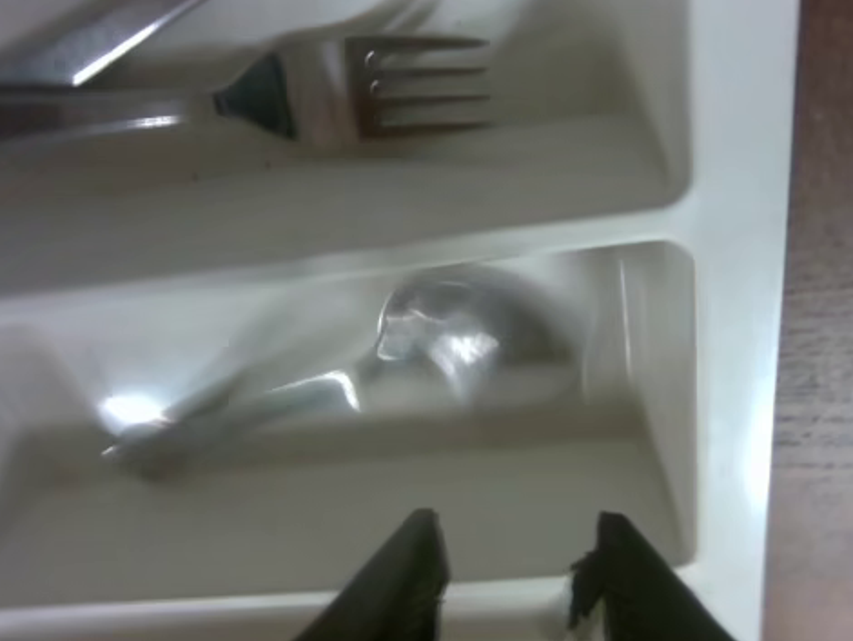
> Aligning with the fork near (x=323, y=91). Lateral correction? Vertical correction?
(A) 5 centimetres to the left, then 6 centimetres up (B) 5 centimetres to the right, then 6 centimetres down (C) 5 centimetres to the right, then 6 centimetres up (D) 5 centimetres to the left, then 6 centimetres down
A
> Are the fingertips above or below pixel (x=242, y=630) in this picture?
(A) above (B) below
A
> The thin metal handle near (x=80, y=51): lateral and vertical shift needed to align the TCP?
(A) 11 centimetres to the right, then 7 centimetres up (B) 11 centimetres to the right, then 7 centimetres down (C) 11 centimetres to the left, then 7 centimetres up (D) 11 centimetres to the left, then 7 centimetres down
C
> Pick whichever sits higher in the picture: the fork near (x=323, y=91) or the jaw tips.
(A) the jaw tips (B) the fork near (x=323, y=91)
B
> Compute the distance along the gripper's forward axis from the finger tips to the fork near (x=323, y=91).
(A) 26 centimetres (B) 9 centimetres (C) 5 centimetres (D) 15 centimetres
B
